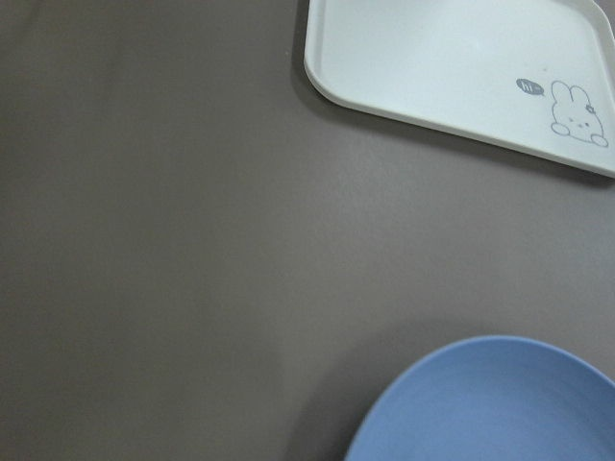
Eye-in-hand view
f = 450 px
Of point (513, 255) and point (181, 301), the one nearer the lens is point (181, 301).
In the real scene, point (513, 255) and point (33, 381) are separated by twenty-nine centimetres, point to point.
In this image, the depth of point (78, 44) is roughly twenty-eight centimetres.
